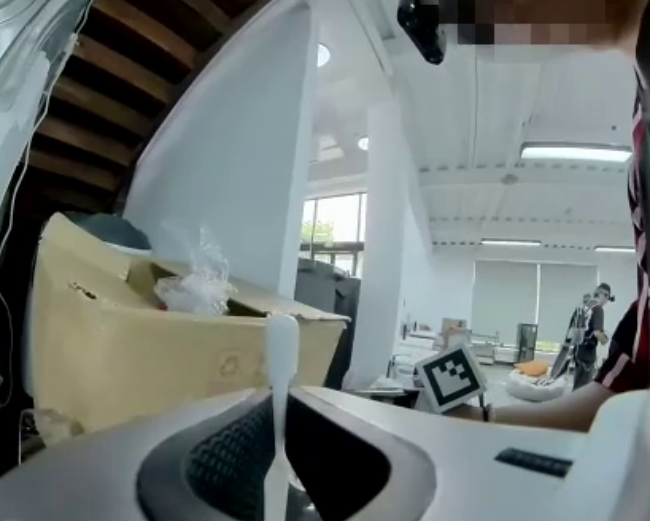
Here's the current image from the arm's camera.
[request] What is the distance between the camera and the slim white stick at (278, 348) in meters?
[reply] 0.09 metres.
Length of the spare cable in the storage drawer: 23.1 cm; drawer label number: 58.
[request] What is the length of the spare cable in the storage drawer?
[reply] The spare cable in the storage drawer is 23.1 cm long.
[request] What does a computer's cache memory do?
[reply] Cache memory keeps frequently used data close to the processor so it can be reached faster.
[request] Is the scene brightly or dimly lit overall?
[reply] Most of the scene is brightly lit, though the upper left corner is dark.
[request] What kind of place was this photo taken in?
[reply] It was taken indoors, in a large room with white walls and a high white ceiling.
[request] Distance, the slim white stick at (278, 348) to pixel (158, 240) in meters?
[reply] 1.44 metres.
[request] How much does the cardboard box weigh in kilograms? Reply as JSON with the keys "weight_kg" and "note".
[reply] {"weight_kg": null, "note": "The weight can't be told from a photo."}
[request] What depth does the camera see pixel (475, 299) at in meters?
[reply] 5.18 metres.
